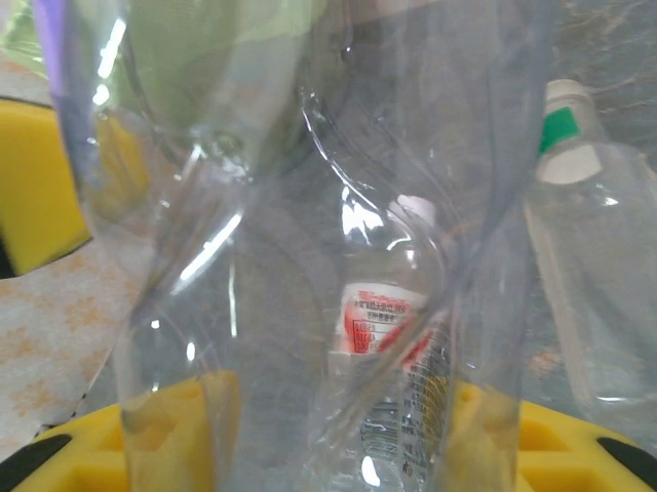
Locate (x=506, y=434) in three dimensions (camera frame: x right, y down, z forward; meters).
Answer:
(0.032, 0.035, 0.072)

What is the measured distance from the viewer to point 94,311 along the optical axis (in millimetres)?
642

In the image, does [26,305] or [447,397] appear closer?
[447,397]

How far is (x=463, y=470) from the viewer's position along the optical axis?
2.43 inches

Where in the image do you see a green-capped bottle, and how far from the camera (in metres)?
(585, 257), 0.198 metres

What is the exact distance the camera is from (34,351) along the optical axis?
1.955 ft

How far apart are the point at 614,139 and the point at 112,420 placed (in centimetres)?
31.0

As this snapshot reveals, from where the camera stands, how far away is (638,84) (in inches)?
10.51

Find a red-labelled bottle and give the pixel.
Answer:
(395, 319)

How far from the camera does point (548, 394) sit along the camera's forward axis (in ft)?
0.73

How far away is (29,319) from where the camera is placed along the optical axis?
0.58m

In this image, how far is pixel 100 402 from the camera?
0.55 meters

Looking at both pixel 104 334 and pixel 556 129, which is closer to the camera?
pixel 556 129

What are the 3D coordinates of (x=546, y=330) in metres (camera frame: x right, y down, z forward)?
(0.128, 0.052, 0.238)

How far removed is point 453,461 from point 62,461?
0.197ft

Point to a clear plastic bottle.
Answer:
(309,205)

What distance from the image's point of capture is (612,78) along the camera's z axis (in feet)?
0.92

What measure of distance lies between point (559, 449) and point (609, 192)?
17.9 cm

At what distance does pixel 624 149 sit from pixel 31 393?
77.8 cm

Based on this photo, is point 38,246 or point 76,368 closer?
point 38,246
